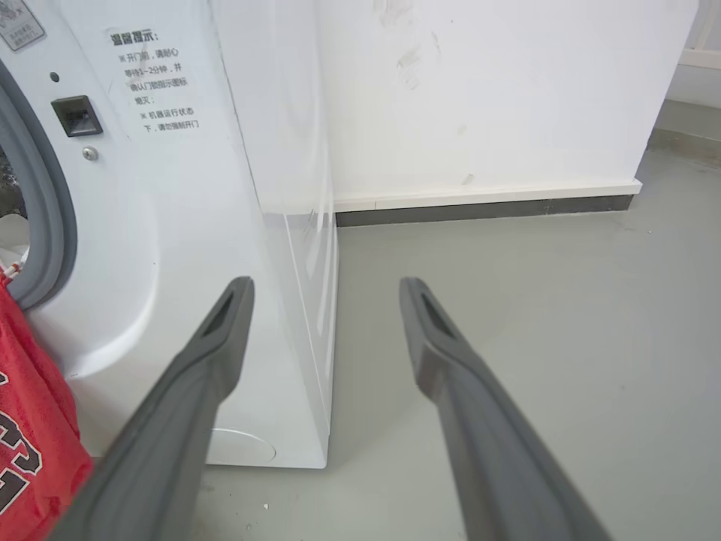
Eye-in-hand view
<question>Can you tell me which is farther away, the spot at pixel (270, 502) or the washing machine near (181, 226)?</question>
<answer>the spot at pixel (270, 502)</answer>
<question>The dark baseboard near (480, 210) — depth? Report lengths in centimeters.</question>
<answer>about 91.4 cm</answer>
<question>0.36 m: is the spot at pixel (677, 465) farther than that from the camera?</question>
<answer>yep</answer>
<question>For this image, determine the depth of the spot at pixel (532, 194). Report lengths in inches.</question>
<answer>about 34.4 in</answer>
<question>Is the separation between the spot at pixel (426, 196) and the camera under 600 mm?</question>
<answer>nope</answer>
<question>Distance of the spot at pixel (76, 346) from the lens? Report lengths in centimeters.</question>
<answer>about 33.7 cm</answer>
